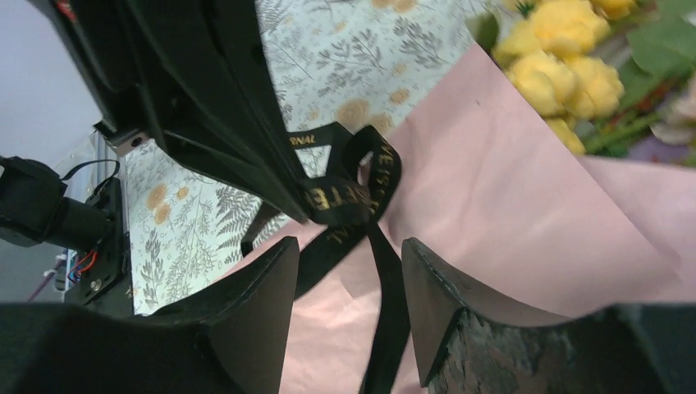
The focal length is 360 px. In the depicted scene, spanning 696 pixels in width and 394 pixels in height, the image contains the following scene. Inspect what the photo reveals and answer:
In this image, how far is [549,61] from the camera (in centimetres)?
21.3

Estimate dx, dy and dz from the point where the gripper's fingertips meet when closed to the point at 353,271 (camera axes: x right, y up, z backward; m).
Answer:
(0.002, -0.030, -0.096)

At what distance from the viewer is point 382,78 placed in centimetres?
38.6

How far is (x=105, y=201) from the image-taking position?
0.53 m

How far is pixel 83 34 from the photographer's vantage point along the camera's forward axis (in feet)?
0.37

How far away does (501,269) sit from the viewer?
0.18 metres

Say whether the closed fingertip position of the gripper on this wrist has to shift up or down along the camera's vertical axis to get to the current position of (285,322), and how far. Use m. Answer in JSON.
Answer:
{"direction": "down", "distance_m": 0.022}

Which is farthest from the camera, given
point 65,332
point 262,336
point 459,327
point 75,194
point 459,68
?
point 75,194

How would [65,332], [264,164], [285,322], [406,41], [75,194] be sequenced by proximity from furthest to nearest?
[75,194], [406,41], [264,164], [285,322], [65,332]

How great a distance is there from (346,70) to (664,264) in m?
0.36

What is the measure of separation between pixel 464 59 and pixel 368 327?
204 millimetres

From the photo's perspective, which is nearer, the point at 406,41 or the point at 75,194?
the point at 406,41

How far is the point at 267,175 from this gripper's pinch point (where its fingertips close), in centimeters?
5.2

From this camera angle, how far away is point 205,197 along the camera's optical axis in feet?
1.44

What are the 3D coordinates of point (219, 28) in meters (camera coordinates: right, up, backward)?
(-0.049, 0.064, -0.130)

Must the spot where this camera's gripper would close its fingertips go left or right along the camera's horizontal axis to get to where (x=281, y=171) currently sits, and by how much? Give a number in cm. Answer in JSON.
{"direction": "left", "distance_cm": 3.2}

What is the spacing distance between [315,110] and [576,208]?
30.8 cm

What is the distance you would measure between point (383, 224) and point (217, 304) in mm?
194

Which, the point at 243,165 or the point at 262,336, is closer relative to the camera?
the point at 262,336

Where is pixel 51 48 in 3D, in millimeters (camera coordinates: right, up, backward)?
(-492, 251, -576)

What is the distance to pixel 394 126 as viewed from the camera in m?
0.35

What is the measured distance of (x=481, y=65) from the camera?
0.25m

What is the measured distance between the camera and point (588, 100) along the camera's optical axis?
0.23 metres

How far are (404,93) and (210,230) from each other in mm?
262

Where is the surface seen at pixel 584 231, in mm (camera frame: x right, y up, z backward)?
(106, -14, -160)

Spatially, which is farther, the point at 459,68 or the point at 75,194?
the point at 75,194

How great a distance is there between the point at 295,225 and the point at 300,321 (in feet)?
0.32
